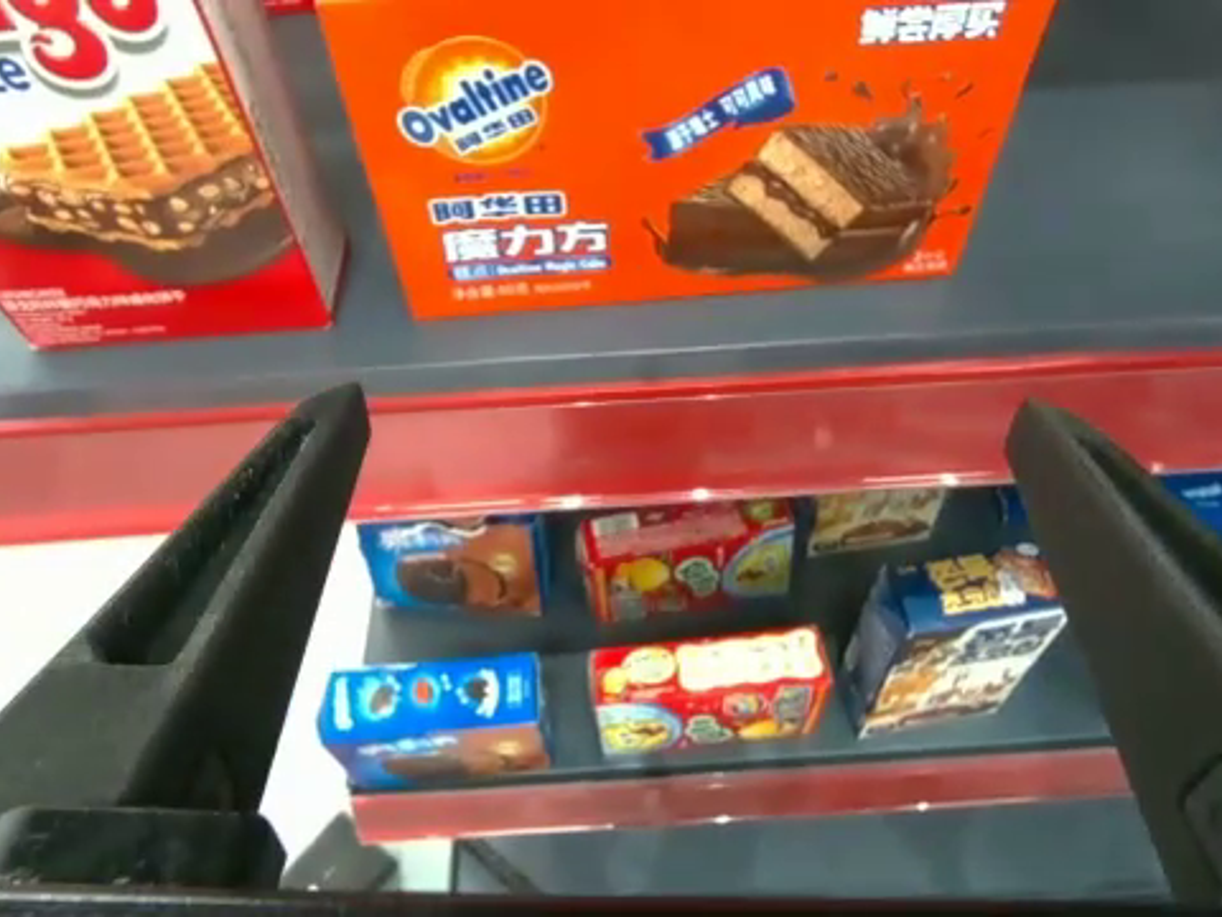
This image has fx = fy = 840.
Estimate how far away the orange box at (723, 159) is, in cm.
22.7
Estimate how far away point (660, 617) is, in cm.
62.5
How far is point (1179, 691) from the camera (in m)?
0.088
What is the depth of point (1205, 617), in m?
0.085
